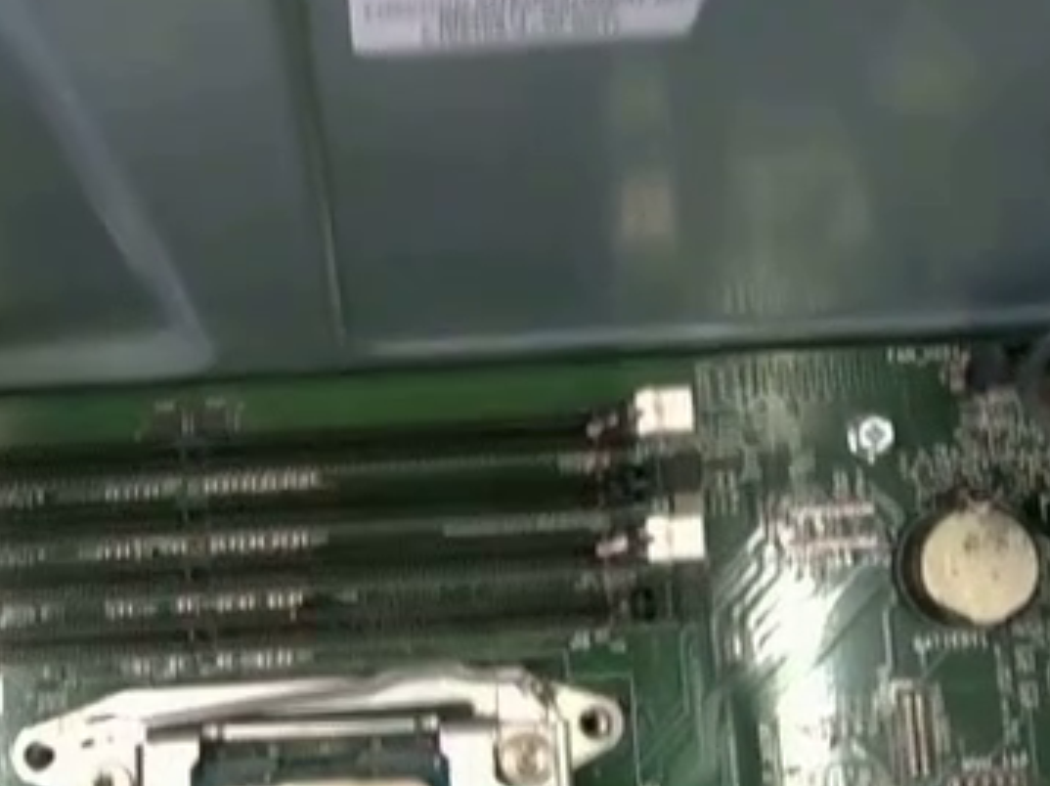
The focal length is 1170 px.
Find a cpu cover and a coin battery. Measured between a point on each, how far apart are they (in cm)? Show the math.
Cpu cover: pixel (303, 720), depth ≈ 19.4 cm
Coin battery: pixel (975, 558), depth ≈ 19.5 cm
Offset in the image plane ≈ 11.6 cm
Depth offset = 19.5 - 19.4 = 0.1 cm
Total distance = sqrt(offset in the image plane^2 + depth offset^2) = sqrt(11.6^2 + 0.1^2) = 11.6 cm
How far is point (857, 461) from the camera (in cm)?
20.2
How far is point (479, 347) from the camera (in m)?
0.197
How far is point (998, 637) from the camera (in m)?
0.199
